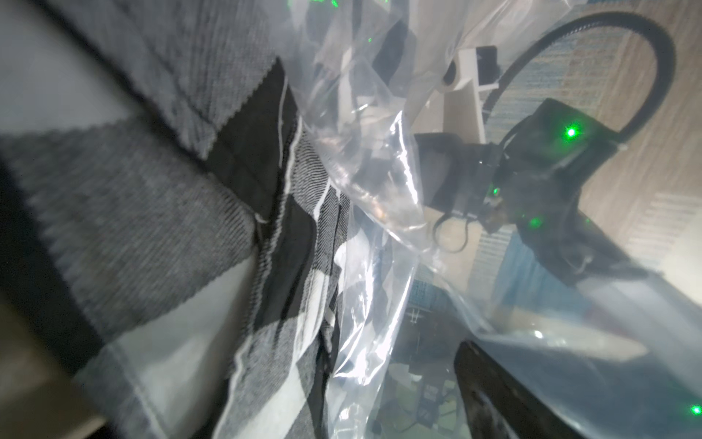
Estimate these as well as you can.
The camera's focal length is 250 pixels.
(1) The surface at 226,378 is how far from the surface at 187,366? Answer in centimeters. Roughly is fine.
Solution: Around 1 cm.
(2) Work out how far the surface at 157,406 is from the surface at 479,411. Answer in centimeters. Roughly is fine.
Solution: Around 10 cm.
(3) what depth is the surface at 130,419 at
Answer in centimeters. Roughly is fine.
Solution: Approximately 4 cm.
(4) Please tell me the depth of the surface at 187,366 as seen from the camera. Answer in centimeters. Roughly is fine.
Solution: Around 5 cm.
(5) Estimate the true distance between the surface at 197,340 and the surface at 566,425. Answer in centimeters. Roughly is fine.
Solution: Roughly 9 cm in a straight line.
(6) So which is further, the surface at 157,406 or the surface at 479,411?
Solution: That's the surface at 479,411.
